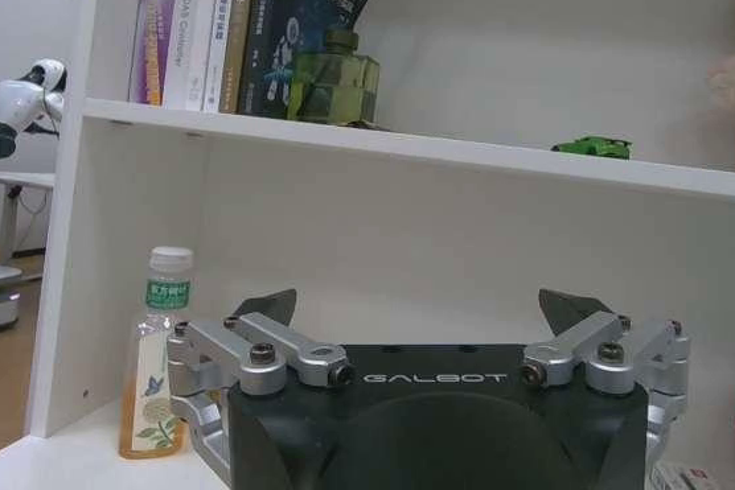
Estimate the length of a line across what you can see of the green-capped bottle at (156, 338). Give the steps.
Actual size ≈ 20.6 cm
Opposite edges: (149, 457), (163, 246)
Size in the image = √((163 - 149)² + (457 - 246)²) = 211 px
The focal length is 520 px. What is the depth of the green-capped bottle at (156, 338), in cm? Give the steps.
Distance = focal length × actual size / size in the image = 520 × 20.6 / 211 = 50.8 cm
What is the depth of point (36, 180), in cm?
311.3
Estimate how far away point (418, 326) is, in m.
0.69
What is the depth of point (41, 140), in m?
3.90
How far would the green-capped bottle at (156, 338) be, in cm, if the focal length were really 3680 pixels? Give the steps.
Distance = focal length × actual size / size in the image = 3680 × 20.6 / 211 = 359.3 cm
